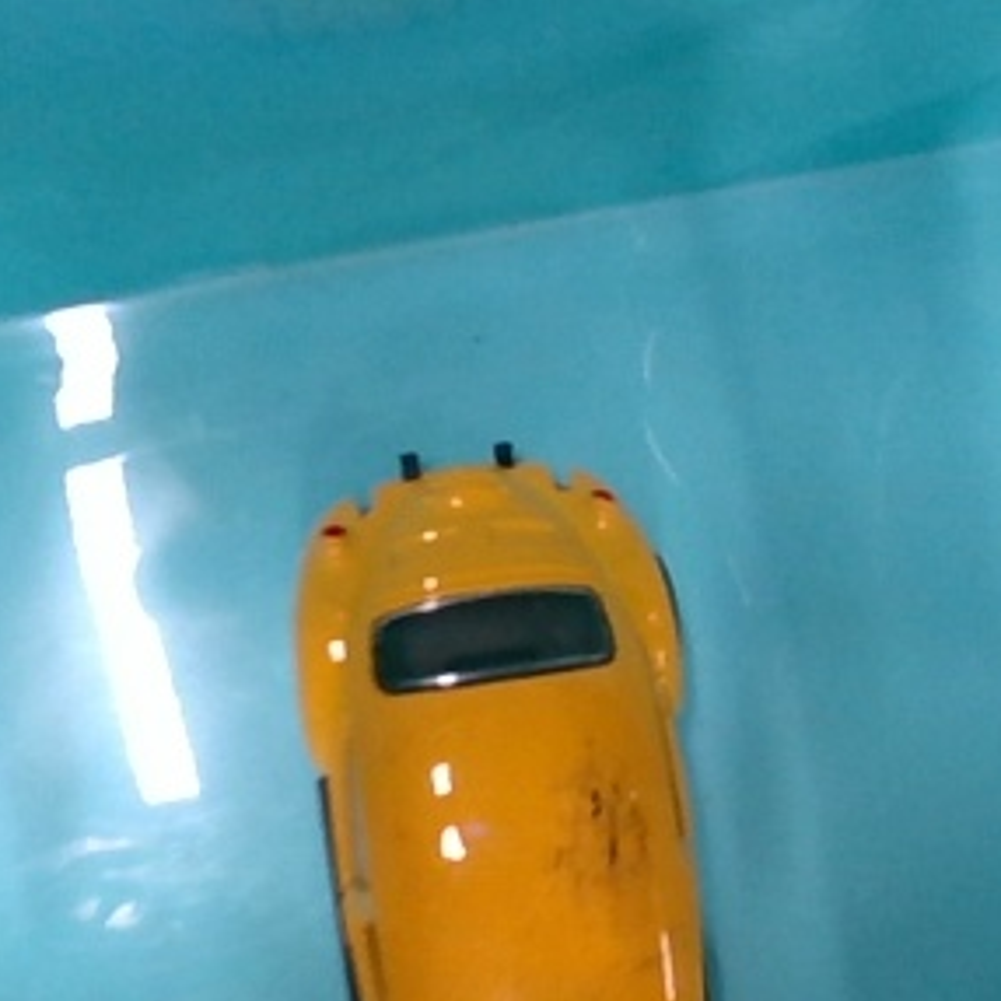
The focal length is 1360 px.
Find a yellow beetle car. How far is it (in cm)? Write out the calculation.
Location: (491, 631)
Opposite edges: (338, 901), (691, 855)
Span in the image = sqrt((691 - 338)^2 + (901 - 855)^2) = 356 px
Real span ≈ 4.0 cm
Distance = focal length * real span / span in the image = 1360 * 4.0 / 356 = 15.3 cm
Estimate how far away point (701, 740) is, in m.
0.18
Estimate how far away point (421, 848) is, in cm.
14.6
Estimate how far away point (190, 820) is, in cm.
17.9
